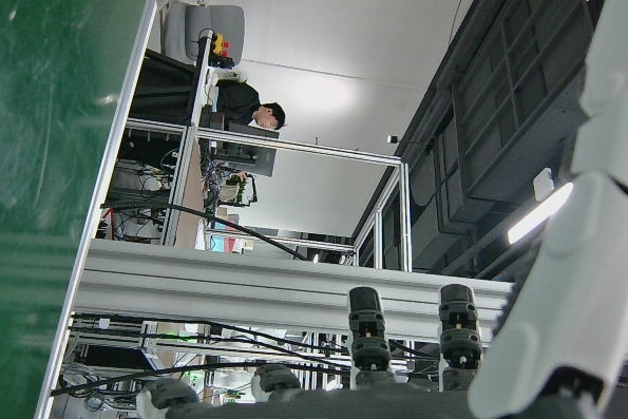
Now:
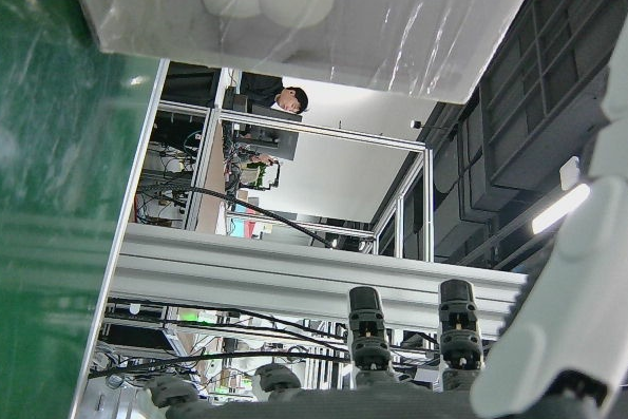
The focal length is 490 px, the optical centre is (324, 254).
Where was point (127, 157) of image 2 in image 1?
[93, 173]
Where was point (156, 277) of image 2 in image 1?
[125, 291]
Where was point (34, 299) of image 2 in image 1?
out of view
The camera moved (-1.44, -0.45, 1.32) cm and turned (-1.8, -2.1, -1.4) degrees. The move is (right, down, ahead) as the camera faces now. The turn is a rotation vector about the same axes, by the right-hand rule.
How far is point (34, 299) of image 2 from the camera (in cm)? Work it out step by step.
Match in image 1: out of view, so can't triangulate
Estimated depth ≈ 19.2 cm
